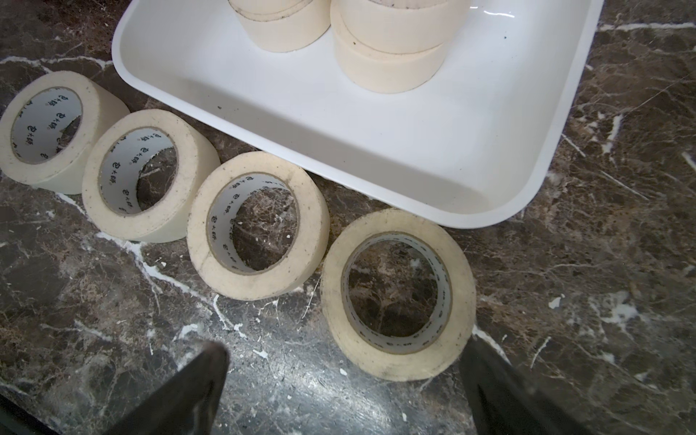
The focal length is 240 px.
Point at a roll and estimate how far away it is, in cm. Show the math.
Pixel: (397, 358)
Edge pixels: (321, 294), (475, 294)
Size in the image = 475 - 321 = 154 px
True size: about 11.0 cm
Distance from the camera = focal length * true size / size in the image = 240 * 11.0 / 154 = 17.1 cm
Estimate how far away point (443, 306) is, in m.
0.187
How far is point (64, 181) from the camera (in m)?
0.240
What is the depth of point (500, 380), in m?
0.074
